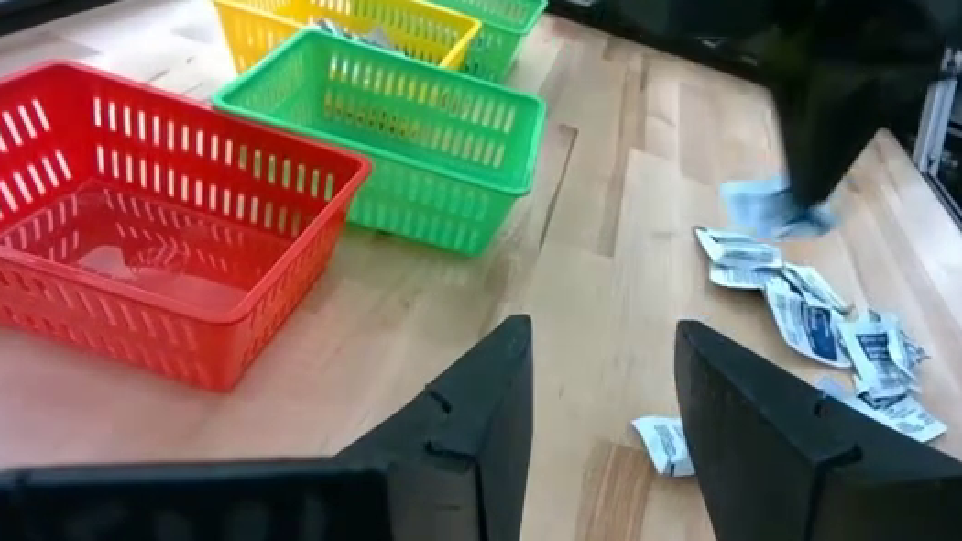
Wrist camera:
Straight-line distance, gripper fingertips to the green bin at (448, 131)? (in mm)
~308 mm
